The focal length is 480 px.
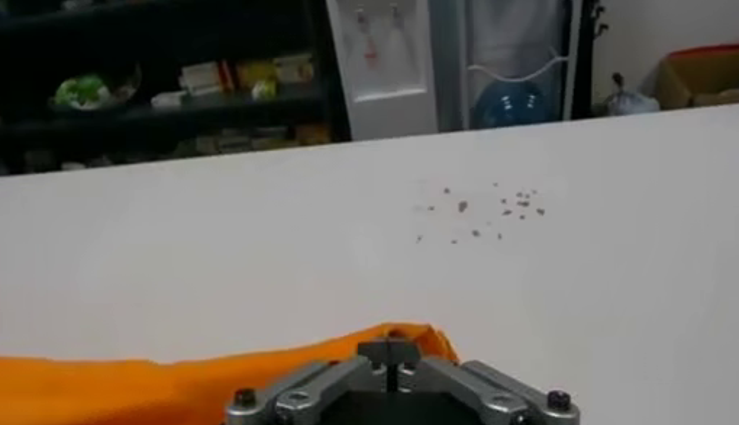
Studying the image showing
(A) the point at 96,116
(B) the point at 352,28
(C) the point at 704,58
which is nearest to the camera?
(B) the point at 352,28

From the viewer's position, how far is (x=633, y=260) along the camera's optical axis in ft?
1.196

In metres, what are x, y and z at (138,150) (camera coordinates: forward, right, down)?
(2.150, -1.041, -0.279)

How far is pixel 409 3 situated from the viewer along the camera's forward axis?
1417 mm

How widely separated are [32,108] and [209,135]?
72.9 cm

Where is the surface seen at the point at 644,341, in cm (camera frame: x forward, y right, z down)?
(30.5, 17.7, 8.3)

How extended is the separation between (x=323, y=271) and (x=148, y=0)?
157.7 cm

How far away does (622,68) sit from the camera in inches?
71.12

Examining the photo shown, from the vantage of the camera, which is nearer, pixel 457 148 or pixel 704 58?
pixel 457 148

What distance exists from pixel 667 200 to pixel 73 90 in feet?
6.642

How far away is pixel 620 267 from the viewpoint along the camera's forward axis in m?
0.360

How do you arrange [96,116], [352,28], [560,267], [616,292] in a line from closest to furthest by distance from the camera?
[616,292] → [560,267] → [352,28] → [96,116]

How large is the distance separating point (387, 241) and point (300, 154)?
0.720ft

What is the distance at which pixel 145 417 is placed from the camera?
0.880 feet

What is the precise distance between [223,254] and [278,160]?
17.6 cm

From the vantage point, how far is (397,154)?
55.8 centimetres

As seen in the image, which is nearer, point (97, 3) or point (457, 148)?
point (457, 148)

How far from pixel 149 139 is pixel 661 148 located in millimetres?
2079

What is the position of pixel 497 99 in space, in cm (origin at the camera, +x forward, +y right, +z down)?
(164.8, 43.3, -38.1)

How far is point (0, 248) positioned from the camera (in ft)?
1.754

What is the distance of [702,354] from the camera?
0.291 meters

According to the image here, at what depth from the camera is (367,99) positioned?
1588 millimetres

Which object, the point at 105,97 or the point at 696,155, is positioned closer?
the point at 696,155
